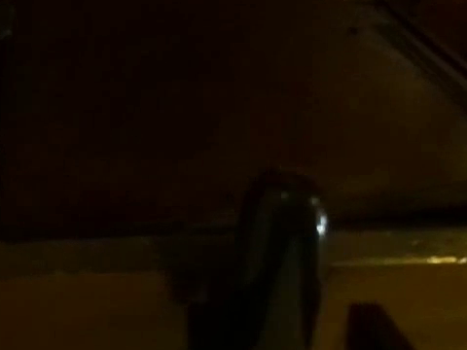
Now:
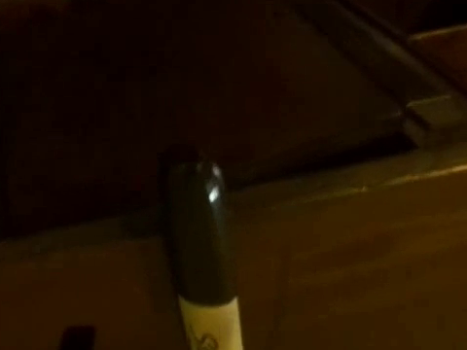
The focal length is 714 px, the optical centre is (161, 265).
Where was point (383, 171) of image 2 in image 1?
out of view
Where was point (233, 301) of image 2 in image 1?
out of view
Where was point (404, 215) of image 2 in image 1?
out of view
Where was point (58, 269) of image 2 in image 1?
[58, 295]
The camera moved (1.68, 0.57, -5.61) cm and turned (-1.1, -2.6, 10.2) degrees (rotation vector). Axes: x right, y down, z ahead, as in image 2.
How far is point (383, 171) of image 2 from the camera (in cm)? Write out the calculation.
In image 1: out of view, so can't triangulate
Depth by eye ≈ 23.5 cm
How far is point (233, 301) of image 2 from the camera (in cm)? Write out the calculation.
In image 1: out of view, so can't triangulate
Depth by eye ≈ 19.9 cm
